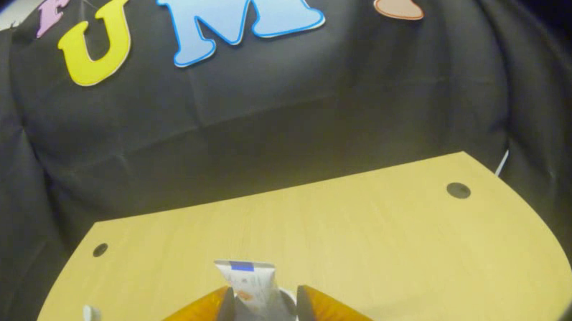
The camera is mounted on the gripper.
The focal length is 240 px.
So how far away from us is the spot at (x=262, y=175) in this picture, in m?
Roughly 0.545 meters

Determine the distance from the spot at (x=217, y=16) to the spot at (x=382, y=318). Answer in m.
Roughly 0.687 meters

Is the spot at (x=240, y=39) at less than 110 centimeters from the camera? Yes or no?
Yes

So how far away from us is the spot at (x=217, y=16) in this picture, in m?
Roughly 0.420 meters

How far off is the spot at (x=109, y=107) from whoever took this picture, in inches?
Roughly 19.9 inches

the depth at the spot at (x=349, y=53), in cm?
Roughly 43.8 centimeters

